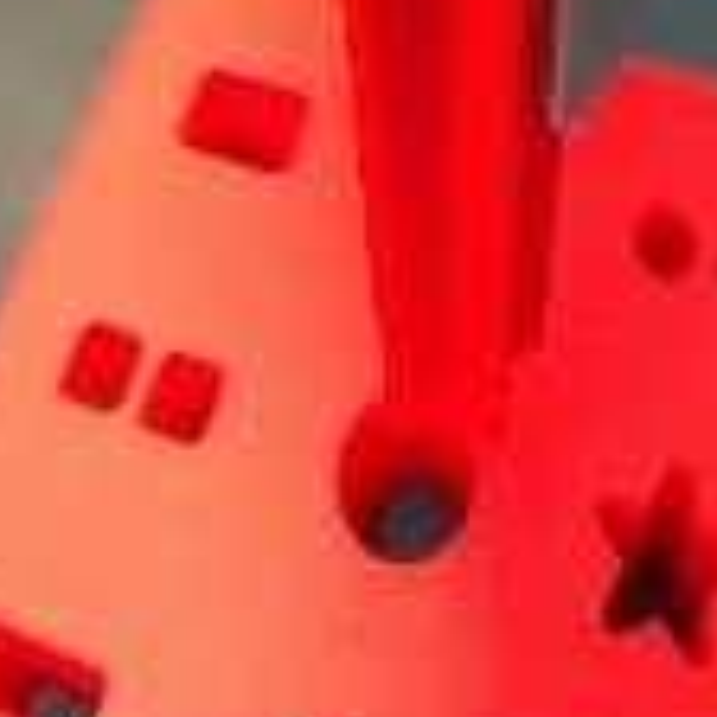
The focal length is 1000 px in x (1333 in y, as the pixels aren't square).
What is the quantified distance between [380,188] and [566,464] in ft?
0.409

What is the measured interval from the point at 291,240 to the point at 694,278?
0.113 m

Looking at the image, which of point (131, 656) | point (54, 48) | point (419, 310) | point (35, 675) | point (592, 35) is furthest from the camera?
point (54, 48)

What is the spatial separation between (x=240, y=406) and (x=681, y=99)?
14.6 centimetres

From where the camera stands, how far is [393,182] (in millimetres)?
145

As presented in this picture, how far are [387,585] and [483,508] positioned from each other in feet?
0.090

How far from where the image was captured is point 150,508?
0.863 feet

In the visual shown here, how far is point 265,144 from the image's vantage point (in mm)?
322

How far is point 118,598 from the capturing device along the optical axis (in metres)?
0.255

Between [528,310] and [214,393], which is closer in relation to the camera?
[528,310]

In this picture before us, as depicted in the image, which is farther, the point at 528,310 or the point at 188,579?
the point at 188,579

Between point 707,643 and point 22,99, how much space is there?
28.3 centimetres

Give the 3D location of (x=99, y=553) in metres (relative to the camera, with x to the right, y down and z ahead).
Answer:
(-0.064, 0.035, 0.260)

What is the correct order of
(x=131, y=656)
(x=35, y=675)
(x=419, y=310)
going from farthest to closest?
(x=35, y=675)
(x=131, y=656)
(x=419, y=310)

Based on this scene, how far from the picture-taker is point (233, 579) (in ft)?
0.832

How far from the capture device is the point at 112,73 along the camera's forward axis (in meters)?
0.383

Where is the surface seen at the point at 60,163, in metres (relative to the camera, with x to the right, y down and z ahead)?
(-0.107, -0.054, 0.369)

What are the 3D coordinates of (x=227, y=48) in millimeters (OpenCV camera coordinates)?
(-42, -74, 316)

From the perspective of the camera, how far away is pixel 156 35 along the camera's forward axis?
0.321 metres

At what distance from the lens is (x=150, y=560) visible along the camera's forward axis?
0.846 feet

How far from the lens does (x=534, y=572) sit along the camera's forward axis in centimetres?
24.5

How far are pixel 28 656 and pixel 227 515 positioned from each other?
0.184 ft

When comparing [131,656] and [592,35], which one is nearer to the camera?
[592,35]
